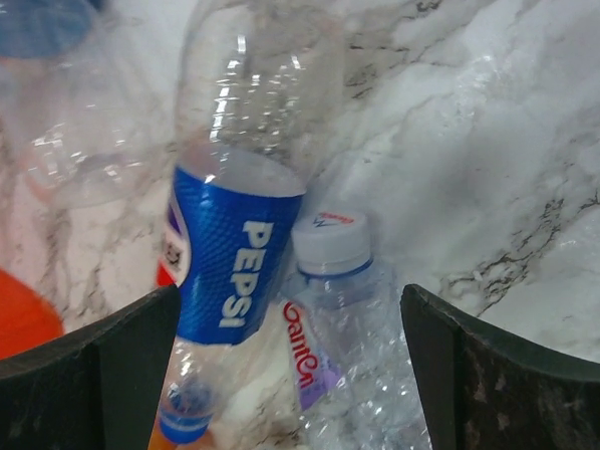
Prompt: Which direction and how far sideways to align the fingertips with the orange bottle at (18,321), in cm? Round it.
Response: Best guess: 19 centimetres left.

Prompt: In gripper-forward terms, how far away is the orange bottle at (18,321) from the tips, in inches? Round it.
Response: Estimated 2 inches.

